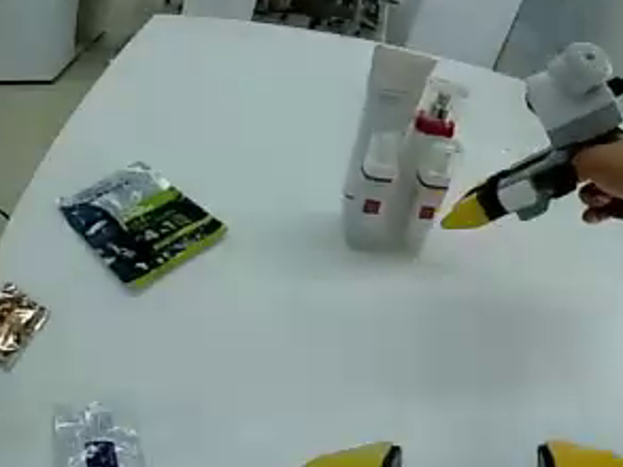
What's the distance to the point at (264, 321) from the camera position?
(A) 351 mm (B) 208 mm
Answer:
A
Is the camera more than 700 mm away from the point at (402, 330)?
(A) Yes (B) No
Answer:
B
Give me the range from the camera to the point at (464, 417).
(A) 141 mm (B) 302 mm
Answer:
B
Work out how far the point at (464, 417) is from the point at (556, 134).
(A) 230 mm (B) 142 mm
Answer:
A
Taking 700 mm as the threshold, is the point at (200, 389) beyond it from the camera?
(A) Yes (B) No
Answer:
B
